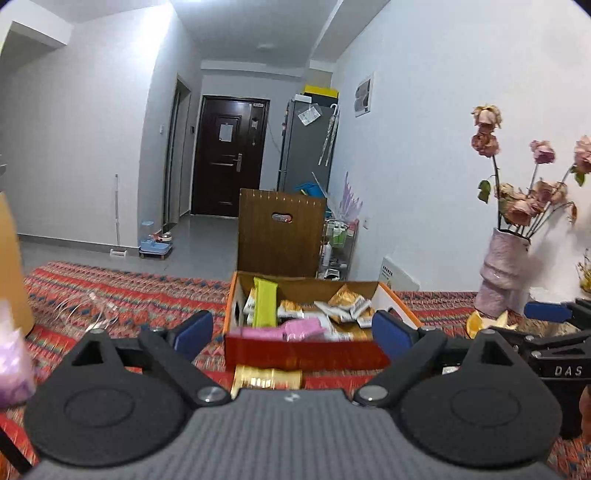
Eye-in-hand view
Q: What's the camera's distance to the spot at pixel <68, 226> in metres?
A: 2.29 m
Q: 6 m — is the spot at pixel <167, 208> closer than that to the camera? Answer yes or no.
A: yes
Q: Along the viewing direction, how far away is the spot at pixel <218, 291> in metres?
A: 0.61 m
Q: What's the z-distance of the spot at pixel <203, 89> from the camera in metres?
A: 3.95 m
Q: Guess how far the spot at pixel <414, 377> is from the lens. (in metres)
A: 0.07 m
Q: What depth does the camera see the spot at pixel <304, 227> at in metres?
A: 1.23 m
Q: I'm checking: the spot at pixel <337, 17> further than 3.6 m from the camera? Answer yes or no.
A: no
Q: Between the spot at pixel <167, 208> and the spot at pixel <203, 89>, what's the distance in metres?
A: 2.19 m
